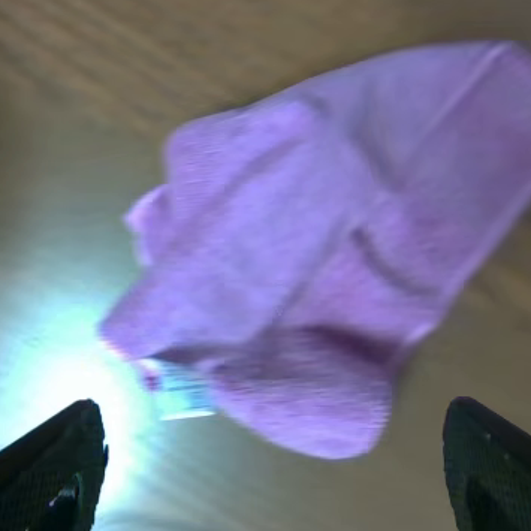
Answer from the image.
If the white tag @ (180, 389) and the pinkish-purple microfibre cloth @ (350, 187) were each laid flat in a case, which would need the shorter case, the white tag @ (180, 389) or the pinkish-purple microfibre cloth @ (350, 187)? The white tag.
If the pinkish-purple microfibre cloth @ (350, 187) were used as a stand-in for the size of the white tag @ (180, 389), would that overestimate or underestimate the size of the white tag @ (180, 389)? Overestimate.
